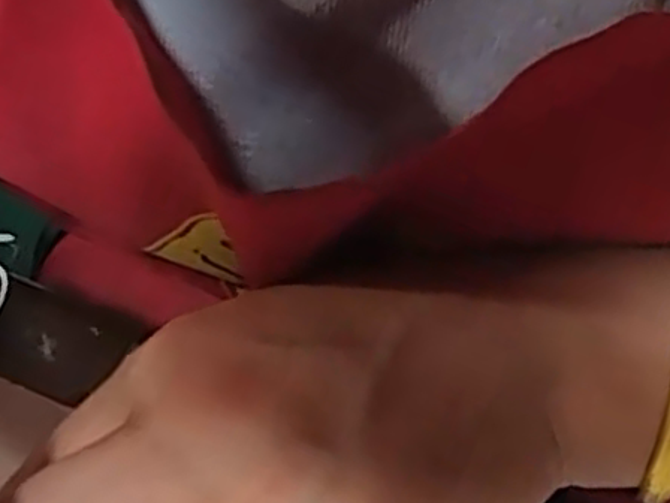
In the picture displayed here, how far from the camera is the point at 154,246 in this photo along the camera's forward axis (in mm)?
238

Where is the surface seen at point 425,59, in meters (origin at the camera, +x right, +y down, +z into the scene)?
(0.018, -0.038, 0.186)

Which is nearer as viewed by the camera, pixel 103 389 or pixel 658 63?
pixel 658 63

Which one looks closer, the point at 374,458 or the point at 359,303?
the point at 374,458

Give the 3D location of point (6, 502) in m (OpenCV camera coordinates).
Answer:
(-0.065, 0.049, 0.185)

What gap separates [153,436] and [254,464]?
0.072ft

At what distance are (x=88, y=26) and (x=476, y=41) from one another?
0.08 meters

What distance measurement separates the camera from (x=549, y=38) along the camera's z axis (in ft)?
0.57

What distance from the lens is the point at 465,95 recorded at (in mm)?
185

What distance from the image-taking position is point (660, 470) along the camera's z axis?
20.0 cm

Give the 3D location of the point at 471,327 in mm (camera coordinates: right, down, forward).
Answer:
(28, 16, 195)

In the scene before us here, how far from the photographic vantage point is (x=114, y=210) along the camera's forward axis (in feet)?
0.76

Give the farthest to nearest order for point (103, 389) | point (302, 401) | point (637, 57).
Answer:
point (103, 389)
point (302, 401)
point (637, 57)

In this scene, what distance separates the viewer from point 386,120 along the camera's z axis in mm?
192

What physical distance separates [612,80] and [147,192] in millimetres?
109

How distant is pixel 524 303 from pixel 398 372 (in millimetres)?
31

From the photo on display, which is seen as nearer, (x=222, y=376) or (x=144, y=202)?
(x=222, y=376)

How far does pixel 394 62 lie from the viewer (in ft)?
0.62

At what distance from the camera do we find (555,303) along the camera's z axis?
0.20 metres

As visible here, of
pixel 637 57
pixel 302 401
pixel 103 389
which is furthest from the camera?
pixel 103 389

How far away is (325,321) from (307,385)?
17 millimetres

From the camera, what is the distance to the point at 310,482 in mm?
174

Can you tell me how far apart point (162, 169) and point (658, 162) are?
105 millimetres
